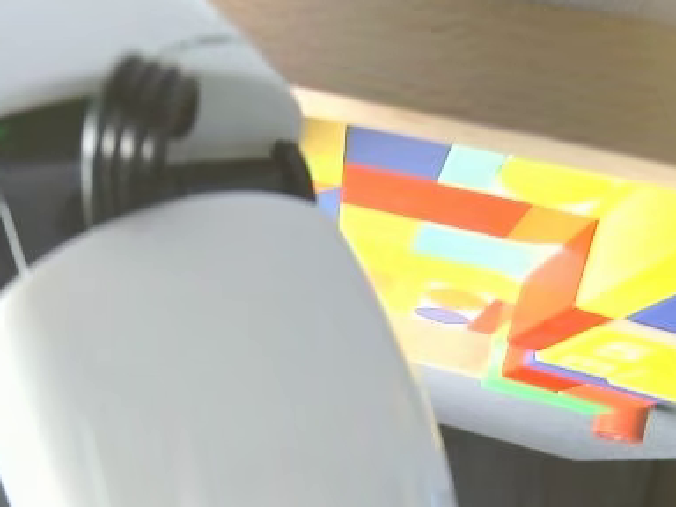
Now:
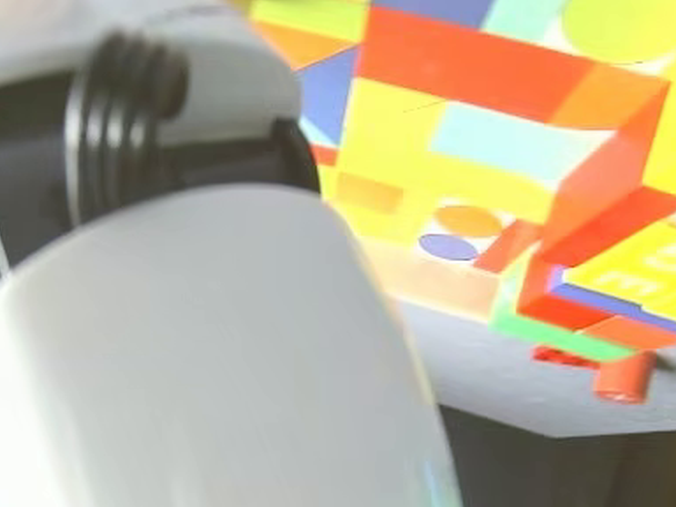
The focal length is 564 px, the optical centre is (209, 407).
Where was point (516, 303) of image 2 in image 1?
[502, 369]
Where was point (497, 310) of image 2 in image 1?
[489, 370]
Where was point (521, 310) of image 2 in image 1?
[507, 375]
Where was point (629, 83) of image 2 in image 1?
[564, 217]
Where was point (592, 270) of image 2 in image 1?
[556, 353]
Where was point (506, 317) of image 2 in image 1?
[495, 378]
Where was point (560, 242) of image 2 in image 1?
[523, 334]
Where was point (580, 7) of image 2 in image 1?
[513, 170]
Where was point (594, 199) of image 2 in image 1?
[545, 305]
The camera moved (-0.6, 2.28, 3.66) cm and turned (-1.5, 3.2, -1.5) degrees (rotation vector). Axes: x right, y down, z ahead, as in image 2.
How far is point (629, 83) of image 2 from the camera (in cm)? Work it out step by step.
Match in image 1: (564, 217)
Lens distortion: too large to triangulate
Depth ≈ 13.7 cm
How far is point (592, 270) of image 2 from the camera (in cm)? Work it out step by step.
Match in image 1: (556, 353)
Lens distortion: too large to triangulate
Depth ≈ 18.0 cm
